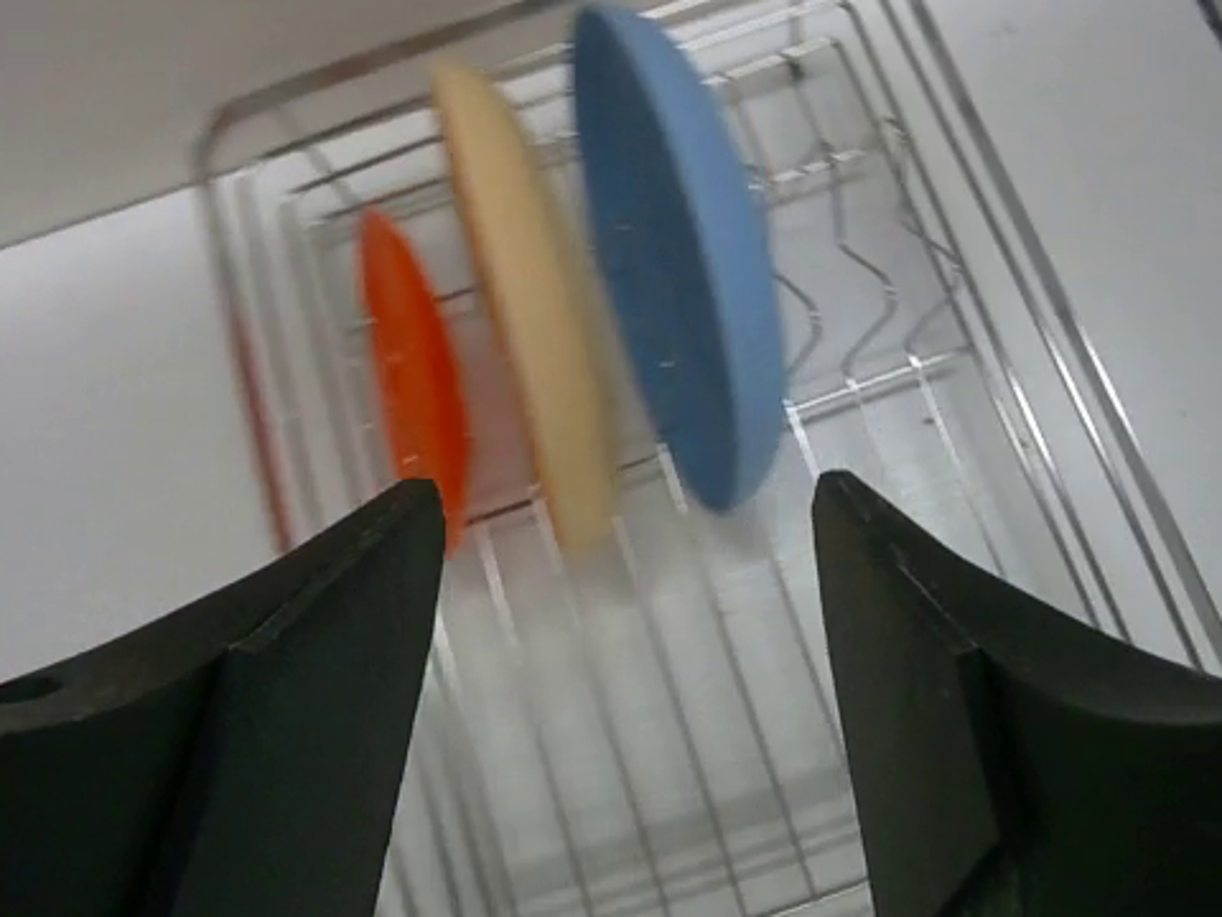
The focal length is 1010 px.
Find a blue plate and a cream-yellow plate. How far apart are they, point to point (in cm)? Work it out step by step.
Blue plate: pixel (675, 166), depth ≈ 29.9 cm
Cream-yellow plate: pixel (530, 255), depth ≈ 28.9 cm
Difference in the image plane ≈ 5.0 cm
Depth difference = 29.9 - 28.9 = 1.0 cm
Straight-line distance = √(difference in the image plane² + depth difference²) = √(5.0² + 1.0²) = 5.1 cm
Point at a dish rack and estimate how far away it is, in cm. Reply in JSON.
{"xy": [625, 788], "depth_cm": 43.7}
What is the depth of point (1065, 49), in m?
0.509
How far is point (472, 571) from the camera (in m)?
0.468
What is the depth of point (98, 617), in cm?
47.9
